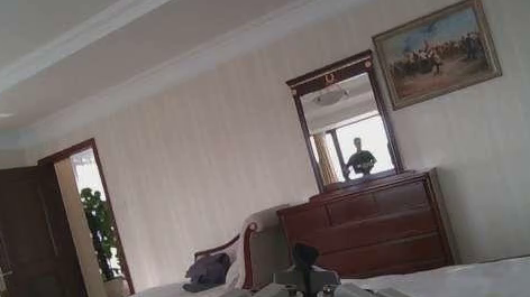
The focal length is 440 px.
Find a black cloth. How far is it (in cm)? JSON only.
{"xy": [209, 270], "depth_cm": 360.8}
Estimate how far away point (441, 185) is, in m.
3.347
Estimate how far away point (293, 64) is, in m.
3.741
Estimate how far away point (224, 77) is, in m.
4.022
